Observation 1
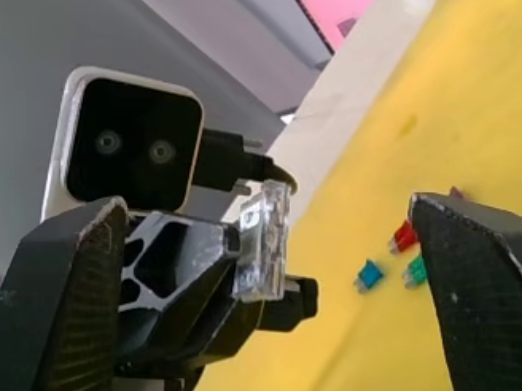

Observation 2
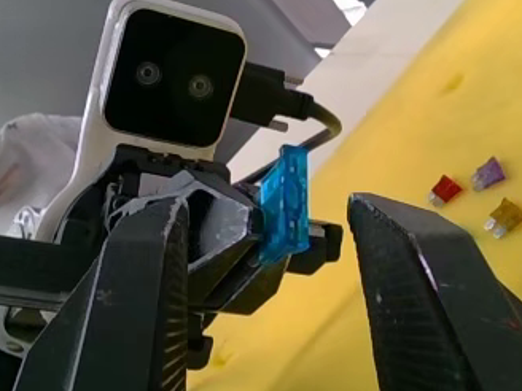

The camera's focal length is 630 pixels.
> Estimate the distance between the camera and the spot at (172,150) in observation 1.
21.2 centimeters
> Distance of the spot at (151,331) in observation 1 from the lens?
13.0 centimeters
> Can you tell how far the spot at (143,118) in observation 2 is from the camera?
20.5 centimeters
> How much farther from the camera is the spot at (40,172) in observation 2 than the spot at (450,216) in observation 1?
92.5 centimeters
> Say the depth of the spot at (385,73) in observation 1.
62.9 centimeters
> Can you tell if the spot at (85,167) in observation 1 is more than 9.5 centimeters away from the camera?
yes
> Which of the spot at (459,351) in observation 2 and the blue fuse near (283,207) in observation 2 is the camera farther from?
the blue fuse near (283,207) in observation 2
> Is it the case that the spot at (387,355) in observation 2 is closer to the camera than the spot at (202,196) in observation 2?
yes
